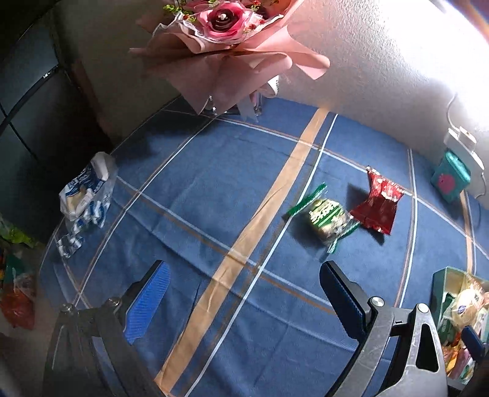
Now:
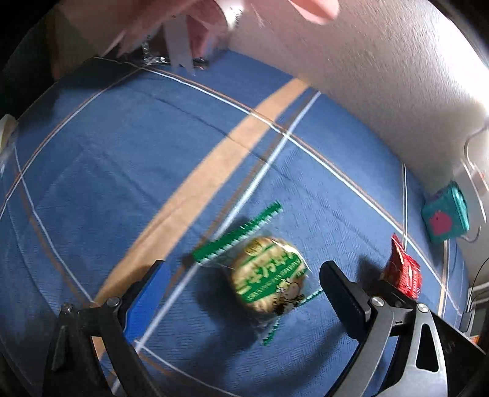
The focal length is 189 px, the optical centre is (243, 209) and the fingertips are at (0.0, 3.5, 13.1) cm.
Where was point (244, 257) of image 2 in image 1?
[313, 207]
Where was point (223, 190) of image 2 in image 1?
[295, 183]
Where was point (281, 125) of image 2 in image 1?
[317, 144]
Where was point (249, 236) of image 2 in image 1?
[313, 200]
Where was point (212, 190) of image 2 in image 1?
[290, 183]
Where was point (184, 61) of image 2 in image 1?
[249, 112]
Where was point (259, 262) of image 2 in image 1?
[320, 208]
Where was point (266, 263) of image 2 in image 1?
[323, 209]
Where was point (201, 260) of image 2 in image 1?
[292, 214]
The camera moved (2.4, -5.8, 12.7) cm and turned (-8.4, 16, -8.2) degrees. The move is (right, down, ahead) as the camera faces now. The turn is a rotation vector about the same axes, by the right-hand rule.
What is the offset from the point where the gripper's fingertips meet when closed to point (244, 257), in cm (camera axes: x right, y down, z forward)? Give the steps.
Same point in image 1: (313, 207)
Lens distortion: small
Corrected for the turn = (313, 207) rotated by (8.4, -16, 8.2) degrees = (259, 186)
Shift in y = 186 − 257 = -71 px
Pixels from centre = 186 − 209 = -23 px
Depth = (focal length × move down − pixels from centre × move ahead) / shift = (189 × (-5.8) − (-23) × 12.7) / (-71) = (-1096.2 − (-292.1)) / (-71) = -804.1 / (-71) = 11.3 cm
Right of the camera = (x − centre x) × depth / focal length = (244 − 243) × 11.3 / 189 = 0.1 cm
Down from the camera = (y − centre y) × depth / focal length = (257 − 209) × 11.3 / 189 = 2.9 cm
Offset = (right, down, depth) − fingertips = (0.1, 2.9, 11.3) − (0.0, 3.5, 13.1) = (0.1, -0.6, -1.8) cm
Would closing now pinch that exact spot? yes
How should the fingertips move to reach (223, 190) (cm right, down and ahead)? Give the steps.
Same point in image 1: (295, 183)
Lens distortion: small
Corrected for the turn = (295, 183) rotated by (8.4, -16, 8.2) degrees = (247, 159)
Shift in y = 159 − 190 = -31 px
Pixels from centre = 159 − 209 = -50 px
Depth = (focal length × move down − pixels from centre × move ahead) / shift = (189 × (-5.8) − (-50) × 12.7) / (-31) = (-1096.2 − (-635)) / (-31) = -461.2 / (-31) = 14.9 cm
Right of the camera = (x − centre x) × depth / focal length = (223 − 243) × 14.9 / 189 = -1.6 cm
Down from the camera = (y − centre y) × depth / focal length = (190 − 209) × 14.9 / 189 = -1.5 cm
Offset = (right, down, depth) − fingertips = (-1.6, -1.5, 14.9) − (0.0, 3.5, 13.1) = (-1.6, -5.0, 1.8) cm
Would closing now pinch that exact spot? no
